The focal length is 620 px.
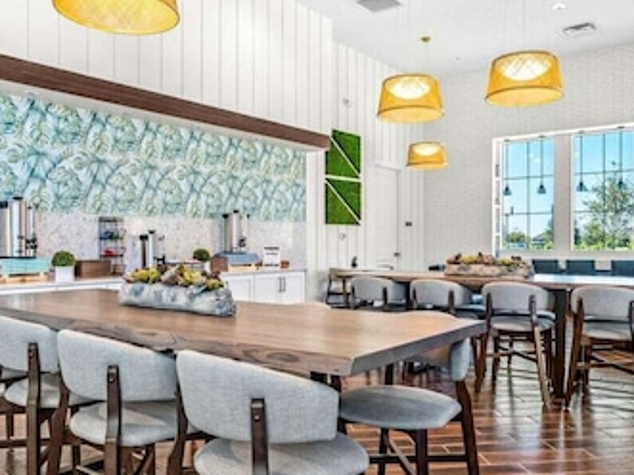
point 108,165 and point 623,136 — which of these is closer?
point 108,165

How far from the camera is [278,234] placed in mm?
8410

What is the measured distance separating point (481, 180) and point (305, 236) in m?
4.16

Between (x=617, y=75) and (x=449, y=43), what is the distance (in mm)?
2832

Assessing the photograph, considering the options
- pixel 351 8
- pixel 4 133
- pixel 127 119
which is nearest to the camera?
pixel 4 133

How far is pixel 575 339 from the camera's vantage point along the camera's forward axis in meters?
4.54

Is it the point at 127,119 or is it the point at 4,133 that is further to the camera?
the point at 127,119

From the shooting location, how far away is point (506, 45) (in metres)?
9.79

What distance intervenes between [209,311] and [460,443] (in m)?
1.86

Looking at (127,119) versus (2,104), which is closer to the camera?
(2,104)

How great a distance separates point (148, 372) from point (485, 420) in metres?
2.82

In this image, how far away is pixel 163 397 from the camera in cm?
203

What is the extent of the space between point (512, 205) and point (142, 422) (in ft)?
32.8

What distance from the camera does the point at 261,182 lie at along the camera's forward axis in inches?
320

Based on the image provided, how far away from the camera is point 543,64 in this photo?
487cm

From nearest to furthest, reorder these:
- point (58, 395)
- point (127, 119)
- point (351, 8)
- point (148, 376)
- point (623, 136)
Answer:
point (148, 376) → point (58, 395) → point (127, 119) → point (351, 8) → point (623, 136)

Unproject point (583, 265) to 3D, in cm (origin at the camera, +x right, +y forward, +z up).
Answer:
(418, 966, -45)

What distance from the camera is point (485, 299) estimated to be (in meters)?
4.83

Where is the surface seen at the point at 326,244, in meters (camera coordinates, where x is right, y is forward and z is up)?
(0.15, 9.38, -0.11)

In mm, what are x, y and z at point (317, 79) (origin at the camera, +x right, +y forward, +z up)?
(5, 8546, 2136)

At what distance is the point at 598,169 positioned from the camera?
10.3 metres

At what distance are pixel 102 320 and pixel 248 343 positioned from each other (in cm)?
82

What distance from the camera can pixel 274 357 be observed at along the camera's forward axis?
6.13 feet
